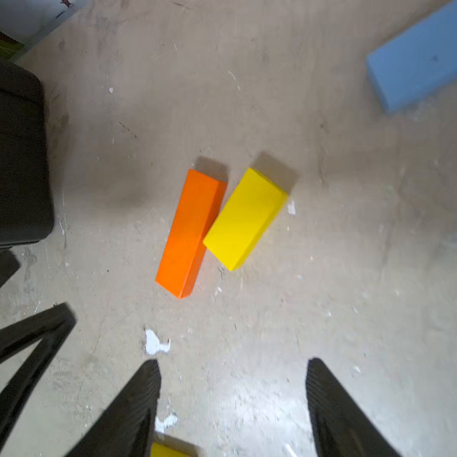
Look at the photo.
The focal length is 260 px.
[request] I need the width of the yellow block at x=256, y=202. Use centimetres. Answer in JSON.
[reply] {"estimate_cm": 3.2}
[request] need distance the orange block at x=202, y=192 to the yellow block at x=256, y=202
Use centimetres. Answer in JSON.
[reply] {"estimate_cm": 4.3}
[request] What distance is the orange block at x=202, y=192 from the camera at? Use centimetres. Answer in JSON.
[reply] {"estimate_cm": 18.7}
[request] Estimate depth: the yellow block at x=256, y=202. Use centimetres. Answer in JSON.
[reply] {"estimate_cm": 16.6}
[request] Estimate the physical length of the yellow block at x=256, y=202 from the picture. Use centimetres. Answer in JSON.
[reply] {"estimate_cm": 6.1}
